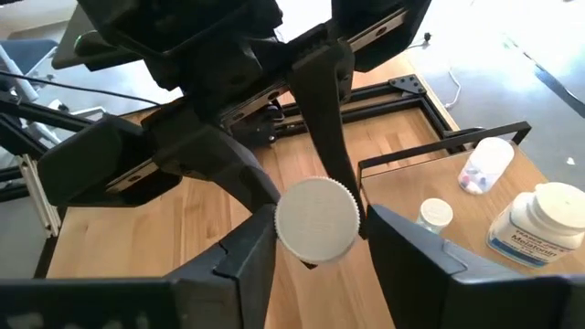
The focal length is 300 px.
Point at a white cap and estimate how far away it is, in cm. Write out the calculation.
Location: (317, 213)
Edges: (288, 189), (348, 249)
Apparent size = √((348 − 288)² + (249 − 189)²) = 85 px
True size ≈ 2.8 cm
Distance = focal length × true size / apparent size = 300 × 2.8 / 85 = 9.9 cm
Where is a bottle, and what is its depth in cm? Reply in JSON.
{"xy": [537, 229], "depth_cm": 23.1}
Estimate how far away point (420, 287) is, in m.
0.070
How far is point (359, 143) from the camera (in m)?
0.567
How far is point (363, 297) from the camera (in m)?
0.409
